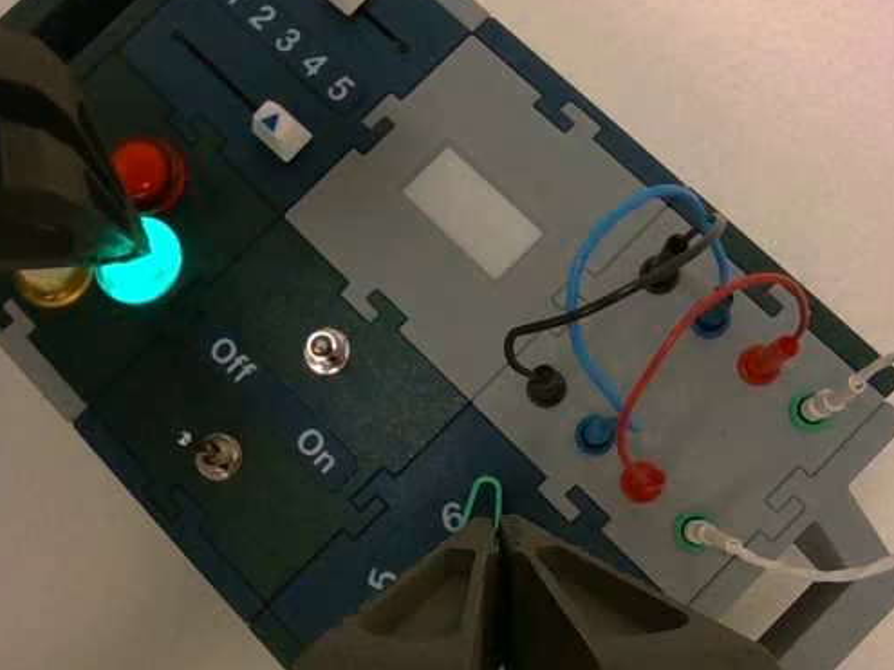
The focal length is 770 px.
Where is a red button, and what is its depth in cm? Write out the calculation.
Position in the image: (147, 159)
Opposite edges: (137, 139), (171, 207)
Size in pixels = sqrt((171 - 137)**2 + (207 - 139)**2) = 76 px
Real size ~ 2.7 cm
Depth = focal length * real size / size in pixels = 770 * 2.7 / 76 = 27.4 cm
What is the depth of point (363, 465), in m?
0.270
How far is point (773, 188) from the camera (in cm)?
33.3
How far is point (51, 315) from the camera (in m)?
0.288
